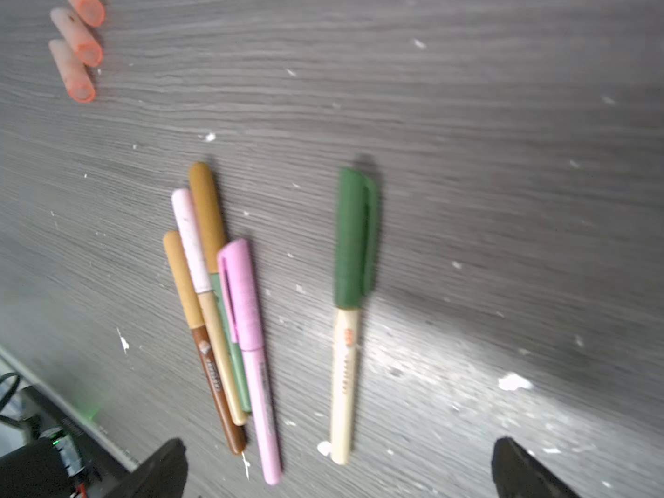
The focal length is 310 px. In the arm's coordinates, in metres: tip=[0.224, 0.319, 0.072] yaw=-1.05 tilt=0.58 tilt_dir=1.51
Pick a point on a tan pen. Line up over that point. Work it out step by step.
Tan pen: pixel (182, 204)
Where the gripper would land: (410, 371)
Error right in the picture ≈ -0.133 m
Error up in the picture ≈ 0.073 m
Picture right, in the arm's axes = (cos(yaw), sin(yaw)) = (cos(-1.05), sin(-1.05)) = (0.498, -0.867)
Picture up, in the arm's axes = (-sin(yaw), cos(yaw)) = (0.867, 0.498)
Move = error right * picture right + error up * picture up = -0.133 * (0.498, -0.867) + 0.073 * (0.867, 0.498) = (-0.003, 0.152) m
New position = tip + move = (0.224, 0.319) + (-0.003, 0.152) = (0.221, 0.471) m
Length of the move = sqrt((-0.003)^2 + 0.152^2) = 0.152 m
Lined up to begin with (within 0.02 m)? 0.152 >= 0.02, so no
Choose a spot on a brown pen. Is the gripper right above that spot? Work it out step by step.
Brown pen: pixel (236, 439)
Where the gripper would land: (410, 371)
Error right in the picture ≈ -0.108 m
Error up in the picture ≈ -0.064 m
Picture right, in the arm's axes = (cos(yaw), sin(yaw)) = (cos(-1.05), sin(-1.05)) = (0.498, -0.867)
Picture up, in the arm's axes = (-sin(yaw), cos(yaw)) = (0.867, 0.498)
Move = error right * picture right + error up * picture up = -0.108 * (0.498, -0.867) + (-0.064) * (0.867, 0.498) = (-0.109, 0.062) m
New position = tip + move = (0.224, 0.319) + (-0.109, 0.062) = (0.115, 0.381) m
Length of the move = sqrt((-0.109)^2 + 0.062^2) = 0.125 m
Lined up (within 0.02 m)? 0.125 >= 0.02, so no
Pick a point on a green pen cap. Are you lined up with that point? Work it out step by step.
Green pen cap: pixel (359, 198)
Where the gripper would land: (410, 371)
Error right in the picture ≈ -0.021 m
Error up in the picture ≈ 0.073 m
Picture right, in the arm's axes = (cos(yaw), sin(yaw)) = (cos(-1.05), sin(-1.05)) = (0.498, -0.867)
Picture up, in the arm's axes = (-sin(yaw), cos(yaw)) = (0.867, 0.498)
Move = error right * picture right + error up * picture up = -0.021 * (0.498, -0.867) + 0.073 * (0.867, 0.498) = (0.053, 0.055) m
New position = tip + move = (0.224, 0.319) + (0.053, 0.055) = (0.277, 0.374) m
Length of the move = sqrt(0.053^2 + 0.055^2) = 0.076 m
Lined up (within 0.02 m)? 0.076 >= 0.02, so no
